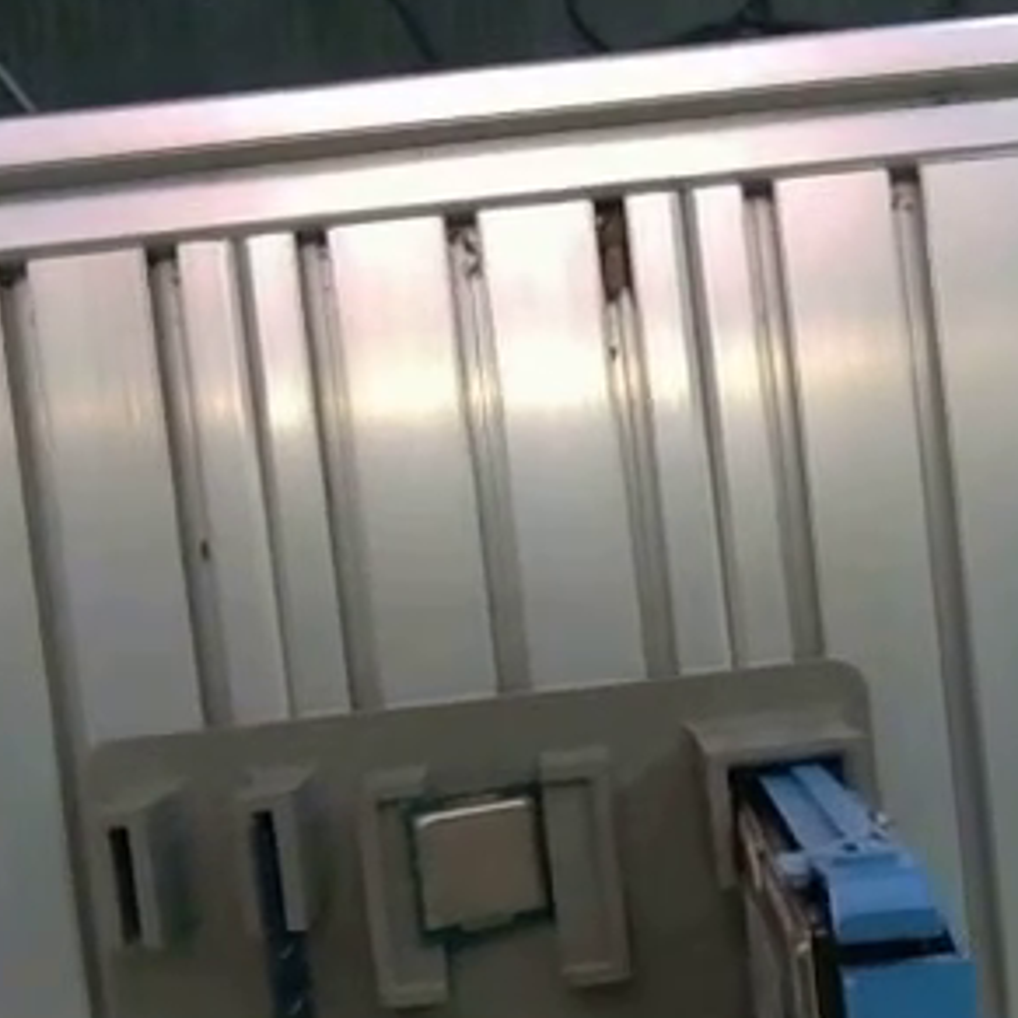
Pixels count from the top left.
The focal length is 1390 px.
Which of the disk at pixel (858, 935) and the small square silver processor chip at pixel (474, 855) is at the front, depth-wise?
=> The disk
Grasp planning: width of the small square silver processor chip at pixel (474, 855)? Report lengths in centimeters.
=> 3.2 centimeters
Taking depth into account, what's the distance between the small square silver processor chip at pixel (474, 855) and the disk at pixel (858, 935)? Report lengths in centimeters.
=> 16.4 centimeters
